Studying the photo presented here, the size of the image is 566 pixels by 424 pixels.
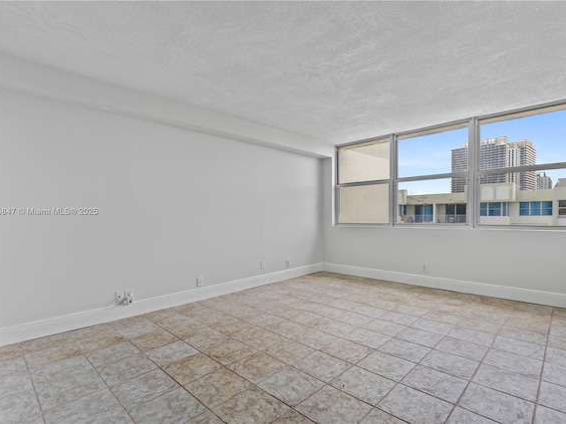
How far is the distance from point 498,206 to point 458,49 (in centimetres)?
265

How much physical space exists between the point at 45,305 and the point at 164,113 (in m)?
2.37

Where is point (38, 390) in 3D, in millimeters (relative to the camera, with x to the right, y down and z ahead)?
(-1669, 1221, 2147)

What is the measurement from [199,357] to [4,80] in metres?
2.93

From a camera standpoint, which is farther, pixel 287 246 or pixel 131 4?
pixel 287 246

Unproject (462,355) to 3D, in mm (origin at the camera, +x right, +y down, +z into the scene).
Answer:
(1507, 1205, 2561)

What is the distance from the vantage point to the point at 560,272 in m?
3.71

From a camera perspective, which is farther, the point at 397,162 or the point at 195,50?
the point at 397,162

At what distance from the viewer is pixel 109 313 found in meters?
3.47

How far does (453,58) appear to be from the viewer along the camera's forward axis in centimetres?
271

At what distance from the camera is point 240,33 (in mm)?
2374

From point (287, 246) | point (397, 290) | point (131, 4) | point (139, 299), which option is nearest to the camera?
point (131, 4)

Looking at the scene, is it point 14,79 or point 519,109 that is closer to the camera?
point 14,79

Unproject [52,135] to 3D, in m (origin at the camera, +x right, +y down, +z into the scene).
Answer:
(-2.31, -0.76, 3.15)

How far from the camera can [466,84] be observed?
3.24 meters

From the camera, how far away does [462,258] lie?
449 cm

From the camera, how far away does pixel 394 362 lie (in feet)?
8.06

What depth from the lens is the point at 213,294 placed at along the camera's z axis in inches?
174

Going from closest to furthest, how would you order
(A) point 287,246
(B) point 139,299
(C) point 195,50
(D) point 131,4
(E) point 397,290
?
1. (D) point 131,4
2. (C) point 195,50
3. (B) point 139,299
4. (E) point 397,290
5. (A) point 287,246

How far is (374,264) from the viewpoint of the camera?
5.48 m

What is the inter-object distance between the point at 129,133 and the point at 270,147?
2257mm

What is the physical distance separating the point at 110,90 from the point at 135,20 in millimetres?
1330

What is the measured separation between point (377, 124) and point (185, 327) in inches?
152
